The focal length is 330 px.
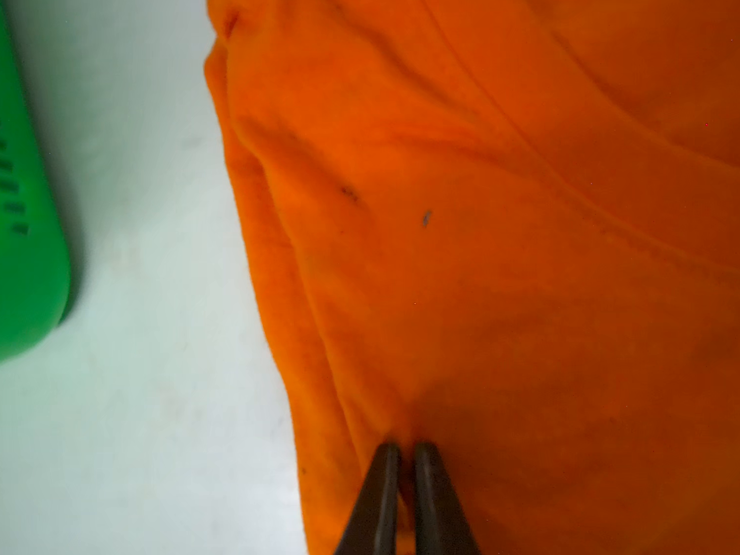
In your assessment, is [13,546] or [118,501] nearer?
[118,501]

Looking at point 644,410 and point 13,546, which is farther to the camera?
point 13,546

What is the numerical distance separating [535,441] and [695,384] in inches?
1.54

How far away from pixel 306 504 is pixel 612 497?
0.087 meters

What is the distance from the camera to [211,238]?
126mm

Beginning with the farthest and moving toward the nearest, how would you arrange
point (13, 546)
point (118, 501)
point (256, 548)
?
point (13, 546)
point (118, 501)
point (256, 548)

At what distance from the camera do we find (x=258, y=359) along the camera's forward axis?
4.82 inches

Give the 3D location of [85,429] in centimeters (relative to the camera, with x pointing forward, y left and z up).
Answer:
(15.4, 12.1, -6.0)

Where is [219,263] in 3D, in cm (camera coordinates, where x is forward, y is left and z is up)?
(12.5, 5.4, 0.5)

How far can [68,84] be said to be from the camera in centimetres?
14.5

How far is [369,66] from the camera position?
0.297ft

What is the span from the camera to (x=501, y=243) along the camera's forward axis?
0.084m

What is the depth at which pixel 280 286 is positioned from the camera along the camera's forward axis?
0.109 m

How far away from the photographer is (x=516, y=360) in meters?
0.083

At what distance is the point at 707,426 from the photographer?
7.1 centimetres

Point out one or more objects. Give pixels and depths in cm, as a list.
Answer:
- orange folded t-shirt [537, 287]: 8.2 cm

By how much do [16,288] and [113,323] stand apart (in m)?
0.030

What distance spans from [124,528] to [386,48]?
199mm
